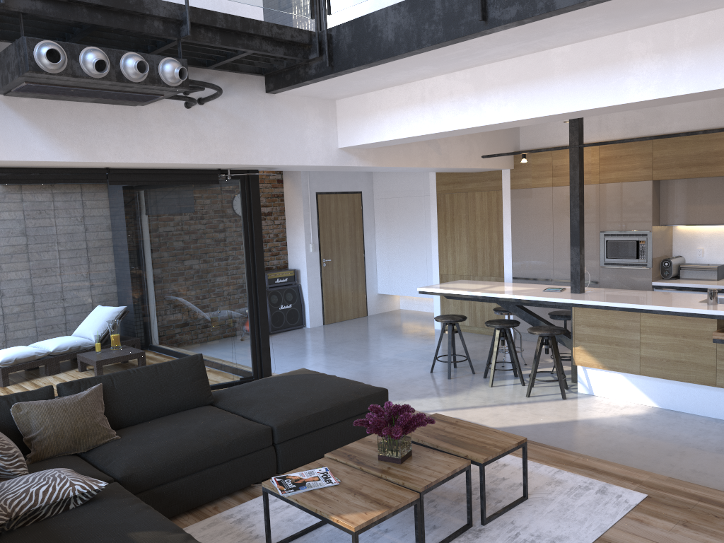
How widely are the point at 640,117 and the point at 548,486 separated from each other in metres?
5.02

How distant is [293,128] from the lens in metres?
5.62

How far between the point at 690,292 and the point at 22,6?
258 inches

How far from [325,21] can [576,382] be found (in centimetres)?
412

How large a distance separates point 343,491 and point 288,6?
349cm

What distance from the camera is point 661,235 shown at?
280 inches

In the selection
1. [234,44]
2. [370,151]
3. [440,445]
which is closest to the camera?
[440,445]

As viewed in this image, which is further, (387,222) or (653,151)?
(387,222)

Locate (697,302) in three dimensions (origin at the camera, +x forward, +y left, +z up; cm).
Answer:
(534, -286, -18)

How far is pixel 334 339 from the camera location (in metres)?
8.94

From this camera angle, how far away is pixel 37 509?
2655 millimetres

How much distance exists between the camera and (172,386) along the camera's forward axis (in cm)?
410

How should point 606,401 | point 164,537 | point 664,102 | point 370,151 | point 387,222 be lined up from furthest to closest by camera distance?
1. point 387,222
2. point 370,151
3. point 606,401
4. point 664,102
5. point 164,537

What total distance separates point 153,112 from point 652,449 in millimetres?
4443

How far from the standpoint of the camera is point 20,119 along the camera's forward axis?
410cm

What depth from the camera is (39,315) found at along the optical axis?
17.3 feet

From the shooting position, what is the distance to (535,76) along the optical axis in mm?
4446

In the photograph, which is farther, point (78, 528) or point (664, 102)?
point (664, 102)

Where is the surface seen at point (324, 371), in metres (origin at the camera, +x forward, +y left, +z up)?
(7.20, 0.43, -1.04)

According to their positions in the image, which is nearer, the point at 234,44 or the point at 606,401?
the point at 234,44

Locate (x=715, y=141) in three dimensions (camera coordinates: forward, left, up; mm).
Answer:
(6378, -3593, 1418)

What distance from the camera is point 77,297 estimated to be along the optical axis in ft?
17.7

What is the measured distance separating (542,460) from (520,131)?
5.27 m
